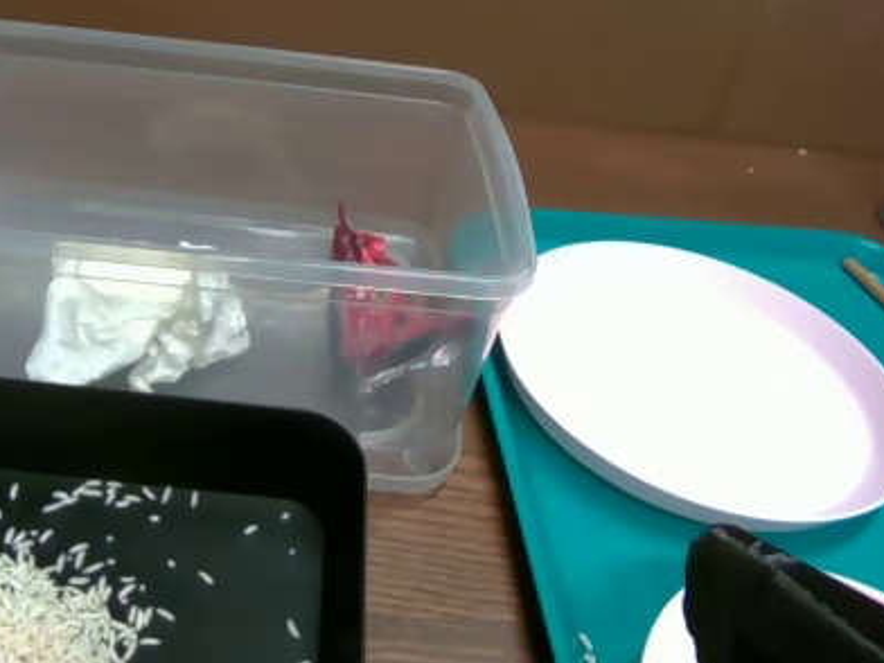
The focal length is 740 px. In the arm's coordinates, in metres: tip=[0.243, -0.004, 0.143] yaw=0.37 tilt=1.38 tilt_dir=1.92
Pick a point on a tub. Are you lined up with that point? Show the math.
Tub: pixel (68, 113)
Where the gripper would land if it went straight down: below the picture
Error right in the picture ≈ -0.134 m
Error up in the picture ≈ 0.312 m
Picture right, in the arm's axes = (cos(yaw), sin(yaw)) = (cos(0.37), sin(0.37)) = (0.932, 0.362)
Picture up, in the arm's axes = (-sin(yaw), cos(yaw)) = (-0.362, 0.932)
Move = error right × picture right + error up × picture up = -0.134 × (0.932, 0.362) + 0.312 × (-0.362, 0.932) = (-0.238, 0.242) m
Goal = tip + move = (0.243, -0.004) + (-0.238, 0.242) = (0.005, 0.238) m
Length of the move = √((-0.238)² + 0.242²) = 0.339 m
Lined up (within 0.02 m)? 0.339 ≥ 0.02, so no
